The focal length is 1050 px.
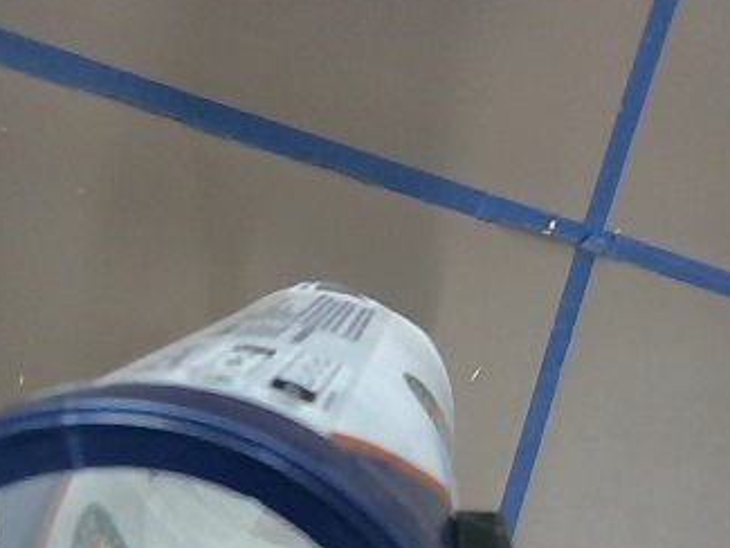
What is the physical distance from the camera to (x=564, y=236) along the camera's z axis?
1.265 feet

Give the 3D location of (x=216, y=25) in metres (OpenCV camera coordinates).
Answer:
(-0.045, -0.074, 0.320)

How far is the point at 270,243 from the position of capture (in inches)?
13.25

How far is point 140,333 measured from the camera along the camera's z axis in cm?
32.3

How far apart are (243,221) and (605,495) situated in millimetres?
186

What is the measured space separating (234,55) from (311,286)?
0.076 m

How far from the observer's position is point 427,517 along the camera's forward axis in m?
0.154

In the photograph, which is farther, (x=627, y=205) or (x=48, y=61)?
(x=627, y=205)

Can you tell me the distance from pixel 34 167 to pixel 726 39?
0.261 meters

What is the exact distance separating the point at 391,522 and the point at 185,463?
2.6cm

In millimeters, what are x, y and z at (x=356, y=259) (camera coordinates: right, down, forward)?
(-3, -5, 350)

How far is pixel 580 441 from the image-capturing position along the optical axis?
40.2cm

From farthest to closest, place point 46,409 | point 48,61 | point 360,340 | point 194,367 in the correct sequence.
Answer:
point 48,61, point 360,340, point 194,367, point 46,409

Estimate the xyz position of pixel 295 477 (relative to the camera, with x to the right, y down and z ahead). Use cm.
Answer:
(-0.8, 2.5, 12.7)

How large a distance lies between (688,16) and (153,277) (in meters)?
0.221

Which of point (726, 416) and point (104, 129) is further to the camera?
point (726, 416)

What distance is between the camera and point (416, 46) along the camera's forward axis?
34.9 cm

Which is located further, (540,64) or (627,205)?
(627,205)

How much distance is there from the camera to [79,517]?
0.188 metres

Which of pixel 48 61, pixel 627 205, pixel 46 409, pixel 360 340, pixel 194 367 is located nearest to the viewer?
pixel 46 409

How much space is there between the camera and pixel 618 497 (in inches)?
16.30

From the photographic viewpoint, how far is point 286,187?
0.336 m

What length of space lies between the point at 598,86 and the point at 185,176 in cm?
15.6
